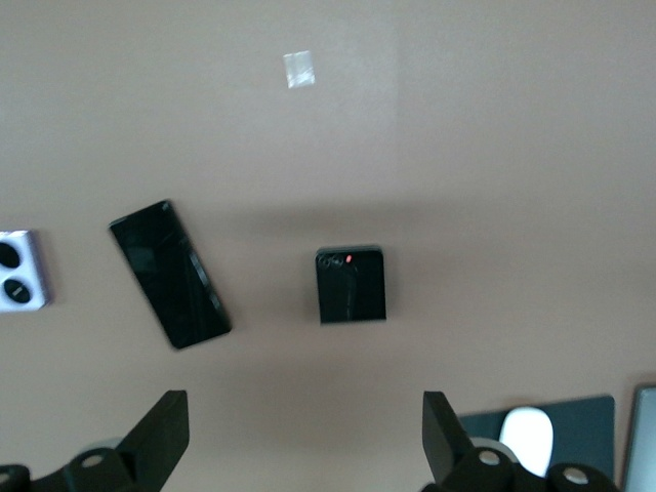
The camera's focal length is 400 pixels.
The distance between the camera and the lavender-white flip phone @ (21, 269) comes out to 41.4cm.
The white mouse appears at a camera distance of 46.5cm.
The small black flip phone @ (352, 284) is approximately 7.1cm in width.
